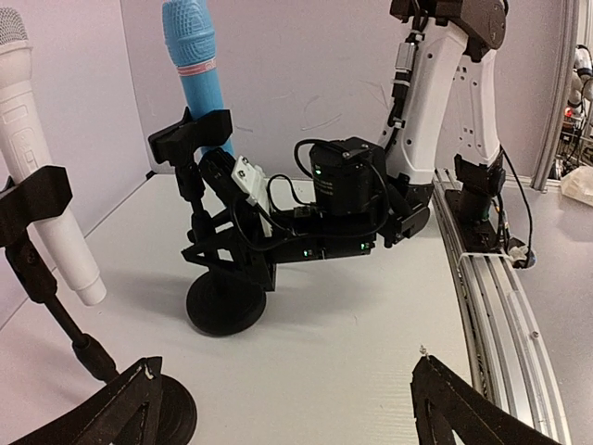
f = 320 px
Operator: Side offset from my fingertips to the blue microphone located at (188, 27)? Use a full sentence.
Robot: The left-right offset of the blue microphone with respect to the end effector is 86 mm to the left.
Operator: Report the blue microphone's offset above or below the gripper's aim line in the gripper frame. Use a full sentence.
Robot: The up/down offset of the blue microphone from the tool axis, in the gripper's frame, is 138 mm up.
Operator: Looking down the gripper's axis, how far ahead of the tips is the blue microphone? Use a full sentence.
Robot: The along-axis distance from the fingertips to the blue microphone works out to 216 mm.
